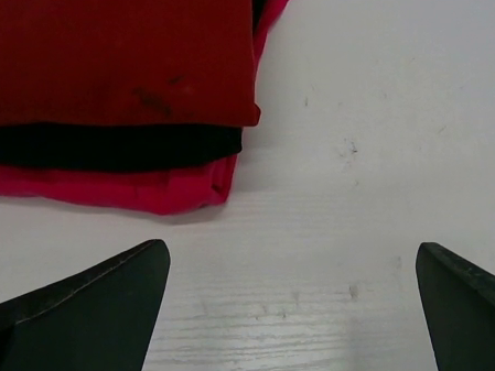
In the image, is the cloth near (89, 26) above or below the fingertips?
In the image, the cloth near (89, 26) is above the fingertips.
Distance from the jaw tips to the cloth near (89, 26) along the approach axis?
It's 8.7 centimetres.
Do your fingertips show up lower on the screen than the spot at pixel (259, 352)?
No.
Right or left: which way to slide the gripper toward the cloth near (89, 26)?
Left.
